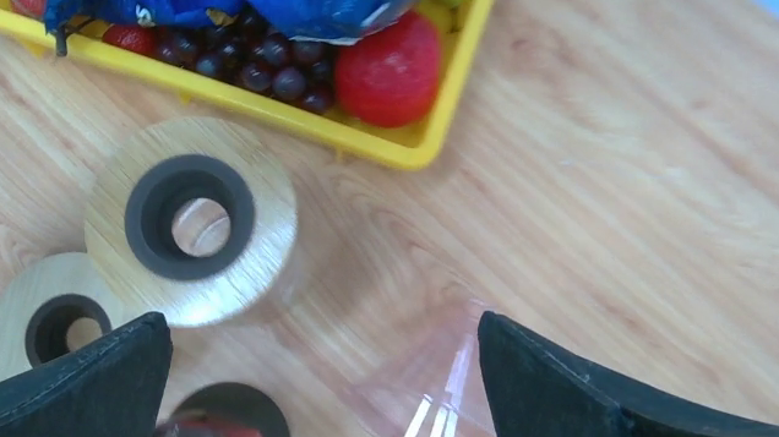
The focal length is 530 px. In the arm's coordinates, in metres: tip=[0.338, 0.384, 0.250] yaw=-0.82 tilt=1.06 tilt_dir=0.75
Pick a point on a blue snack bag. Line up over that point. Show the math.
Blue snack bag: pixel (191, 0)
Where the gripper would land: (321, 347)
Gap right in the picture ≈ -0.079 m
Gap up in the picture ≈ 0.212 m
Picture right, in the arm's axes = (cos(yaw), sin(yaw)) = (cos(-0.82), sin(-0.82)) = (0.682, -0.731)
Picture up, in the arm's axes = (-sin(yaw), cos(yaw)) = (0.731, 0.682)
Move = gap right · picture right + gap up · picture up = -0.079 · (0.682, -0.731) + 0.212 · (0.731, 0.682) = (0.101, 0.202) m
Target = tip + move = (0.338, 0.384) + (0.101, 0.202) = (0.439, 0.586) m
Length of the move = √(0.101² + 0.202²) = 0.226 m
Lined up before the move (within 0.02 m)? 0.226 ≥ 0.02, so no
